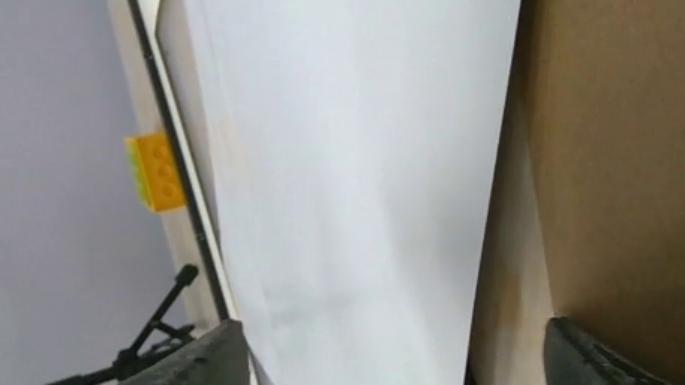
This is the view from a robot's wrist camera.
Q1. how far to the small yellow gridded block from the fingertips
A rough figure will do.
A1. 18in

